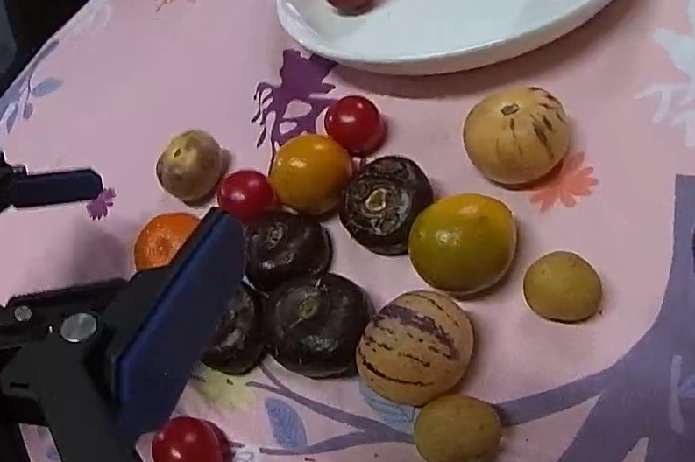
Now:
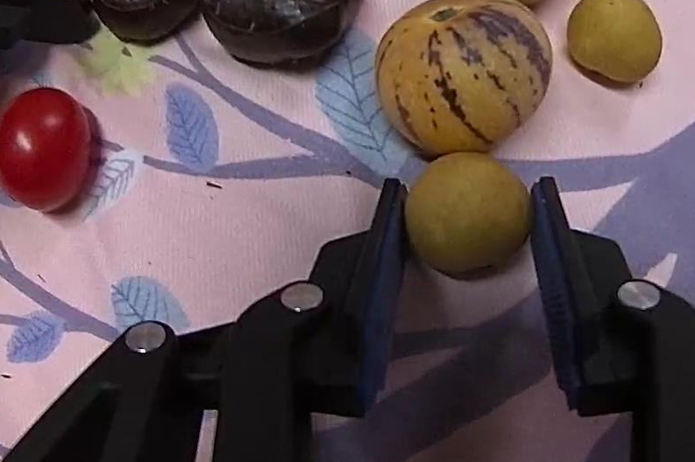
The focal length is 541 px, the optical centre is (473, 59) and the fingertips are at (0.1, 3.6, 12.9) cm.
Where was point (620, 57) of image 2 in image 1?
[564, 307]
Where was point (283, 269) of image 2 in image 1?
out of view
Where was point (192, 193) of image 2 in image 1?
out of view
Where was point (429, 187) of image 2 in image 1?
[422, 434]
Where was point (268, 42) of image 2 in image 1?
[314, 368]
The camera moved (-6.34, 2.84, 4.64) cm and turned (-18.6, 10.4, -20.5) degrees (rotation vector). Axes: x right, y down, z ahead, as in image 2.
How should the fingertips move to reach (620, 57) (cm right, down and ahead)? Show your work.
Match in image 1: (564, 307)
Lens distortion: large, but it mostly cancels out here
Corrected for the turn = (564, 307) rotated by (18.6, -10.4, 20.5) degrees = (408, 116)
Disparity in x = 408 − 620 = -212 px
Pixels from centre = 408 − 473 = -65 px
Depth = (focal length × move right − pixels from centre × move ahead) / disparity = (541 × (-6.34) − (-65) × 4.64) / (-212) = (-3429.94 − (-301.6)) / (-212) = -3128.34 / (-212) = 14.8 cm
Right of the camera ≈ 4.2 cm
Down from the camera ≈ 0.0 cm
From the fingertips = (right, down, depth) − fingertips = (4.2, 0.0, 14.8) − (0.1, 3.6, 12.9) = (4.1, -3.6, 1.9) cm
Between the fingers? no
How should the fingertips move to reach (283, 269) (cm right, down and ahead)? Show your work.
Match in image 1: out of view, so can't triangulate
Depth by eye ≈ 11.5 cm
Right of the camera ≈ -4.5 cm
Down from the camera ≈ 5.0 cm
From the fingertips = (right, down, depth) − fingertips = (-4.5, 5.0, 11.5) − (0.1, 3.6, 12.9) = (-4.6, 1.4, -1.4) cm
Between the fingers? maybe
